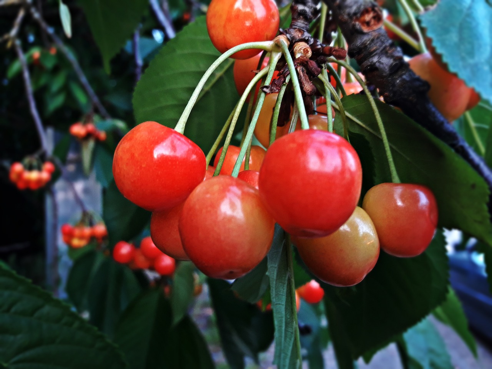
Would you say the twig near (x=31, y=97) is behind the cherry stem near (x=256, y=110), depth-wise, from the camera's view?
Yes.

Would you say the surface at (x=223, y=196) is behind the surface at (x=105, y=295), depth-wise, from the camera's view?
No.

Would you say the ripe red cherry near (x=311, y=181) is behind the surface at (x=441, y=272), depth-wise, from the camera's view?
No.

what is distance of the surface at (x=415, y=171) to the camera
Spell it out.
Fourteen centimetres.

